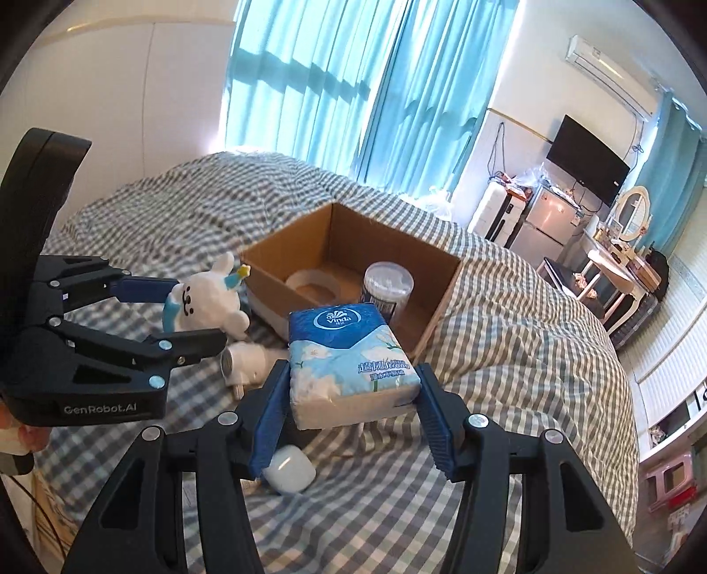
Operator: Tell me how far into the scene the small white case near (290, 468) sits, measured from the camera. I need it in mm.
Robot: It's about 221 millimeters away.
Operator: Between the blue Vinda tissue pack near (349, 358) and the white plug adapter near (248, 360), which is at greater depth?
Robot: The white plug adapter, I'd say.
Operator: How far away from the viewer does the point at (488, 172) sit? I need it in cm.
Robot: It's roughly 186.3 centimeters from the lens.
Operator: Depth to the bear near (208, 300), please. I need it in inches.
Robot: The bear near (208, 300) sits about 5.7 inches away.
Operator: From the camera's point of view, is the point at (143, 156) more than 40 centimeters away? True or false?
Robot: true
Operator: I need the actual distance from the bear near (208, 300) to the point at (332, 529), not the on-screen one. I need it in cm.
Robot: Close to 18.4 centimeters.
